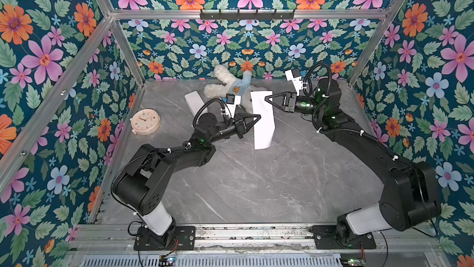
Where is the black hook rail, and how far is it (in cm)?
(220, 16), 93.5 cm
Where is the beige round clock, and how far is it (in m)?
(144, 121), 1.023 m
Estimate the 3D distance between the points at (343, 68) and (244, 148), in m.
0.710
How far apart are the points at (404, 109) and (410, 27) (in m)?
0.321
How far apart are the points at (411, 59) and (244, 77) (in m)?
0.684
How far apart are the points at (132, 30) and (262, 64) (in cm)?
65.6
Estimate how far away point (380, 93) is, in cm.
103.4
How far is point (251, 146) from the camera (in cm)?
97.7
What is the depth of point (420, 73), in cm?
81.3
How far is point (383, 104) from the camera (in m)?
1.015
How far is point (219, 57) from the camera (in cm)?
114.6
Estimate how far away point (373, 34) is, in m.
1.028
